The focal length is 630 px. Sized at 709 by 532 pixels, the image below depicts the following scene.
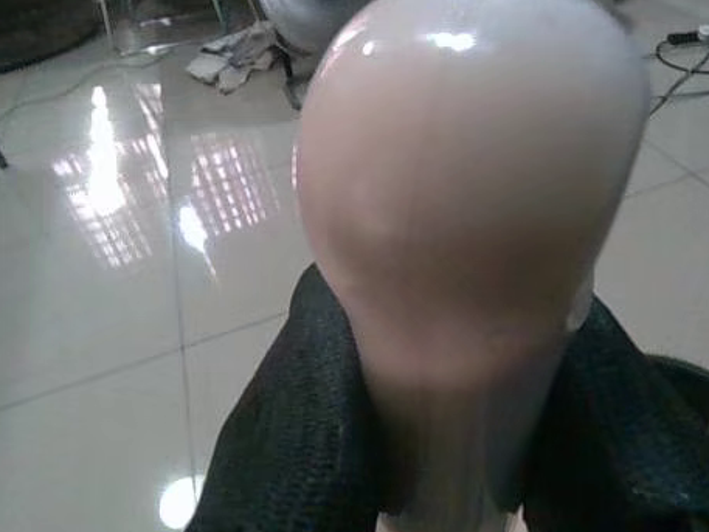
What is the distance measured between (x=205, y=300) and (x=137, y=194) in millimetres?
454

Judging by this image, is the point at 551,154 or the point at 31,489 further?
the point at 31,489

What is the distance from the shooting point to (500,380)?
61 millimetres

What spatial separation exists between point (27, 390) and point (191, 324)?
0.278 m

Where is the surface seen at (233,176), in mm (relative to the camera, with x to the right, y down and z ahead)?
(-275, -205, 1449)

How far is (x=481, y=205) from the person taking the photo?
0.071 m

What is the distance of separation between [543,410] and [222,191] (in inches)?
54.50

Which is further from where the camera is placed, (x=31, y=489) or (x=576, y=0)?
(x=31, y=489)

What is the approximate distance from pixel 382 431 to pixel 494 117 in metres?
0.036

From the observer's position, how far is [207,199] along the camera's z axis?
139.6 cm

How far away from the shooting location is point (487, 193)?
0.070m

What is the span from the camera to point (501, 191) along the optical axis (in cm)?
7.0

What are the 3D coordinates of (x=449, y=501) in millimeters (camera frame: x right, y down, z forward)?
(11, 28, 75)

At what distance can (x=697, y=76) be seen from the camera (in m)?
1.412

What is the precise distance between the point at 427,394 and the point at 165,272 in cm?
122.4

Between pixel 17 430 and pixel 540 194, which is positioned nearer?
pixel 540 194

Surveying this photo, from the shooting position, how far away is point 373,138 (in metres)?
0.072

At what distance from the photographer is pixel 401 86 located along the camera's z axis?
70 mm

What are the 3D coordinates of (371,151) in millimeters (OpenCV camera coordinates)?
(2, -13, 73)

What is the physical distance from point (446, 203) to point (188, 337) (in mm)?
1062

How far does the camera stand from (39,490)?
91.6 cm
